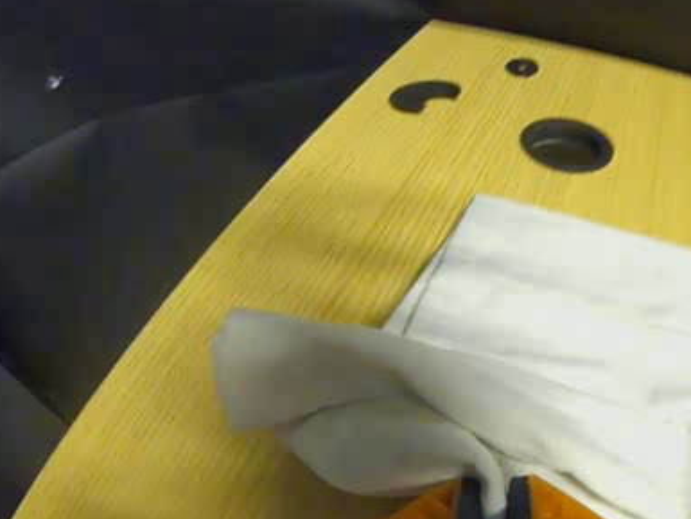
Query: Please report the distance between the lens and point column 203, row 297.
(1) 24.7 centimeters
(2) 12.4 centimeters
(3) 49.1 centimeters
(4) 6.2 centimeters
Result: (1)
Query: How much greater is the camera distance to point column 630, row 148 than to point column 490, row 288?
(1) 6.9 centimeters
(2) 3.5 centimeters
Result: (1)
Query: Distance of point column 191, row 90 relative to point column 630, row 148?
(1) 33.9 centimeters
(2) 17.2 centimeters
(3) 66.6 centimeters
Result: (1)
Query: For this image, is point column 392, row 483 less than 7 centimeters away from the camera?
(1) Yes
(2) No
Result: (2)
